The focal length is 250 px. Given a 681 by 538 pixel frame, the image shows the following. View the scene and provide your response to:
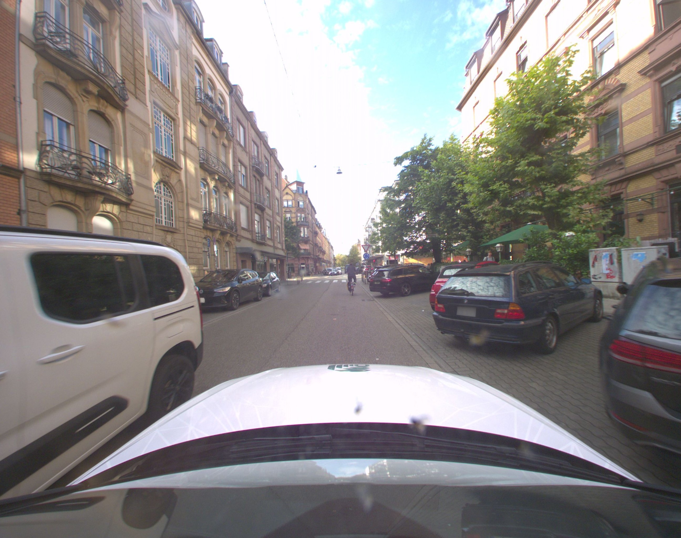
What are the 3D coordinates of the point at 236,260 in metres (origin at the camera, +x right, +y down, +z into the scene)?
(-8.35, -0.50, 19.49)

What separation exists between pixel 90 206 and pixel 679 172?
778 inches

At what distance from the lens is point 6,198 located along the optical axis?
20.7 feet

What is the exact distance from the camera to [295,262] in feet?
187

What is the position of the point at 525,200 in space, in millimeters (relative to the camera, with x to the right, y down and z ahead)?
(7334, -2711, 10376)

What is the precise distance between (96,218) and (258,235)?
1717 cm

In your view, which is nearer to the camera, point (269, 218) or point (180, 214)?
point (180, 214)

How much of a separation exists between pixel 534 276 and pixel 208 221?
15.8 meters

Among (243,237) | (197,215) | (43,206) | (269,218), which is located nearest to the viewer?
(43,206)

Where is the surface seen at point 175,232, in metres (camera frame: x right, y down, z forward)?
(-8.39, -1.71, 12.55)

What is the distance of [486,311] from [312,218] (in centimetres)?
6802

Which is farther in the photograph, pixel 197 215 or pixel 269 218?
pixel 269 218

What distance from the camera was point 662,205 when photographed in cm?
935

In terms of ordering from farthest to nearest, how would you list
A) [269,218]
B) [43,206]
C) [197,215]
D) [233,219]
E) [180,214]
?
[269,218], [233,219], [197,215], [180,214], [43,206]

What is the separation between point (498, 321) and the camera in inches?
152

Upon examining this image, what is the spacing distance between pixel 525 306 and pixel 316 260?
6897cm

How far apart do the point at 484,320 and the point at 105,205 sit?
12.0 metres

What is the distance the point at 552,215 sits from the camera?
10.5m

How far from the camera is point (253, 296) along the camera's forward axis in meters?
11.9

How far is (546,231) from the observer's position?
10088 mm

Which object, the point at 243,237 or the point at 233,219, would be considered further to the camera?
the point at 243,237

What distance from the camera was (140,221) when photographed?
10.4m

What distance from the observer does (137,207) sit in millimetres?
10089
